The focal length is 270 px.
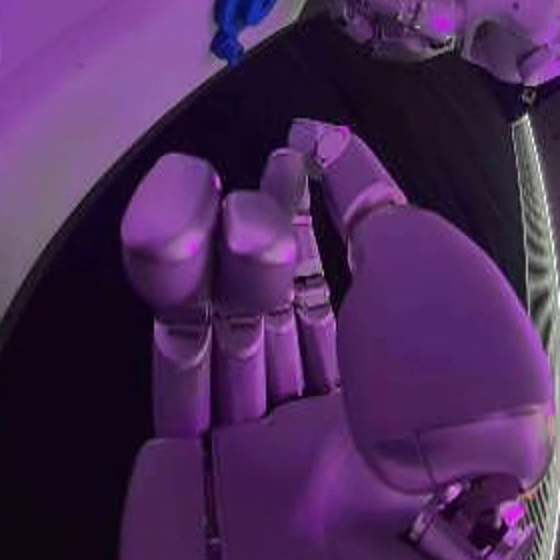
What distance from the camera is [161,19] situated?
4.45 inches

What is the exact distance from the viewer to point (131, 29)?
10.2 cm

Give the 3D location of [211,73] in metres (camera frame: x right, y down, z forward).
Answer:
(-0.067, -0.140, 0.207)

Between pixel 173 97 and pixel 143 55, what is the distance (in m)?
0.061

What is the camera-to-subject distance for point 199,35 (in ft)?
0.496

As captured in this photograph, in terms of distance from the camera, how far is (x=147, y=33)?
0.370ft

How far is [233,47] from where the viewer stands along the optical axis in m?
0.173

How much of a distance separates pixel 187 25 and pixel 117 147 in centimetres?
7.7

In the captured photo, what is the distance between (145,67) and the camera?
0.132 meters

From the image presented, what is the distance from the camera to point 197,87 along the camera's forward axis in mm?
205

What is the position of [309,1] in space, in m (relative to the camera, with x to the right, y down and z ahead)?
(0.020, -0.275, 0.261)

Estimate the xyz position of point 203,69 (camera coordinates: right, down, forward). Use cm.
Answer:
(-6.9, -13.2, 19.0)

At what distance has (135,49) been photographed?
0.114 m

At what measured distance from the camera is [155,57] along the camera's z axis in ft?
0.437
